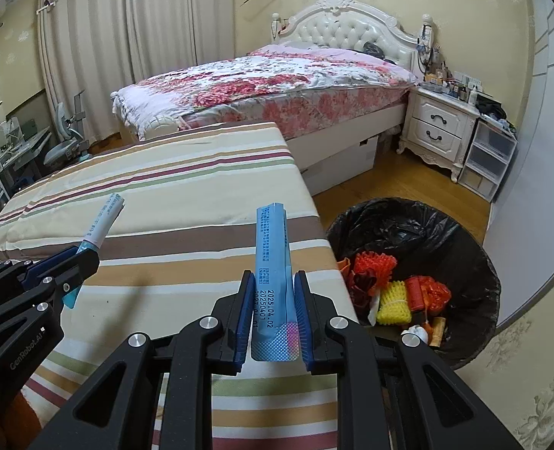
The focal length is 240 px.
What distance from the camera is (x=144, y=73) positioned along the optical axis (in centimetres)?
196.7

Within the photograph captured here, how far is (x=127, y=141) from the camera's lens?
5.665 feet

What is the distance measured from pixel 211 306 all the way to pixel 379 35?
2.294 m

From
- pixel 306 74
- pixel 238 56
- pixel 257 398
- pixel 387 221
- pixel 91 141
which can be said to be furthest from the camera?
pixel 238 56

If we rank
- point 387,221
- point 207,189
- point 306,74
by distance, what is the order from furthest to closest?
point 306,74, point 387,221, point 207,189

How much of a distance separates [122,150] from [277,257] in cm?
43.3

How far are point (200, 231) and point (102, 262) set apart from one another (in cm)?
11.2

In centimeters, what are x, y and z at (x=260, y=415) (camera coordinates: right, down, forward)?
(-0.9, 11.3, 10.5)

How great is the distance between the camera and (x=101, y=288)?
16.7 centimetres

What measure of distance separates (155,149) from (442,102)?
1665 millimetres

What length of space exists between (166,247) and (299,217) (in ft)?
0.417

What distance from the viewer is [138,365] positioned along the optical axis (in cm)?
5.3

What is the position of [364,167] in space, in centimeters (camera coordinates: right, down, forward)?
(55.5, -36.0, 139.4)

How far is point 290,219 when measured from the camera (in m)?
0.219

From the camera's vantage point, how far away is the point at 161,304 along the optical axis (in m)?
0.160

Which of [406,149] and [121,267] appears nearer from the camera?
[121,267]

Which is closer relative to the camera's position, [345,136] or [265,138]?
[265,138]

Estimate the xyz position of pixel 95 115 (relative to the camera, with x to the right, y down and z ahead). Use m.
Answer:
(-2.073, -1.242, 1.873)

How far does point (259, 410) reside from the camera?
0.108m

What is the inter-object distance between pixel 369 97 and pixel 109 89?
2637 mm

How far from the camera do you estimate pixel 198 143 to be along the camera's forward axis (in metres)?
0.352

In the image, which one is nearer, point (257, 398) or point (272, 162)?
point (257, 398)

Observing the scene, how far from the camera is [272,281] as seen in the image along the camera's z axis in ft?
0.376
